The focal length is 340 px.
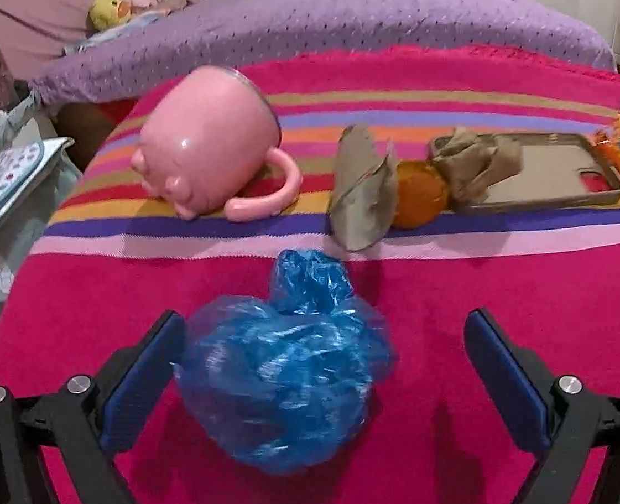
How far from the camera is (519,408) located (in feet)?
0.225

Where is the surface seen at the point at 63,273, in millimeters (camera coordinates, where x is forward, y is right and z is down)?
(183, -163, 18)

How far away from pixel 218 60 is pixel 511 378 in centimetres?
98.8

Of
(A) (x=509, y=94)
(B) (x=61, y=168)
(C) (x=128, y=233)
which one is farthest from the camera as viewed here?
(B) (x=61, y=168)

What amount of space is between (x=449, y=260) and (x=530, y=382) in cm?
10.0

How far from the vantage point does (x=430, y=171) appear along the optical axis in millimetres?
172

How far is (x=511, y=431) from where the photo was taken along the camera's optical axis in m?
0.070

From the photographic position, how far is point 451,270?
15.8 centimetres

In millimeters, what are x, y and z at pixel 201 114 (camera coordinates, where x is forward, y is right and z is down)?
(167, -59, -73)

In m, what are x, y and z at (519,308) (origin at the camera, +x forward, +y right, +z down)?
(0.138, 0.097, 0.029)

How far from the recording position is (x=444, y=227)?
0.581ft

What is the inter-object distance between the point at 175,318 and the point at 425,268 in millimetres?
117

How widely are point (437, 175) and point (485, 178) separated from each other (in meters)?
0.026

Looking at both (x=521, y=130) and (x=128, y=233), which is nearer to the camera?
(x=128, y=233)

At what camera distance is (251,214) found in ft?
0.612

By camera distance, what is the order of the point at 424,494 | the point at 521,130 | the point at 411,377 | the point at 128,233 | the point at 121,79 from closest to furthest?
the point at 424,494 < the point at 411,377 < the point at 128,233 < the point at 521,130 < the point at 121,79

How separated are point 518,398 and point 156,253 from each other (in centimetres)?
18.6

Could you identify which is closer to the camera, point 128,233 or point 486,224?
point 486,224

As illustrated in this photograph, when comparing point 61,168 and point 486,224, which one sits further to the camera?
point 61,168

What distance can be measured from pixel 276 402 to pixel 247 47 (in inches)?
36.69

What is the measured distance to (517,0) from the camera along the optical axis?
84.1 centimetres

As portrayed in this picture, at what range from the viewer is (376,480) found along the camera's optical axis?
10.2 cm

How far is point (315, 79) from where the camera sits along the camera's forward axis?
11.40 inches
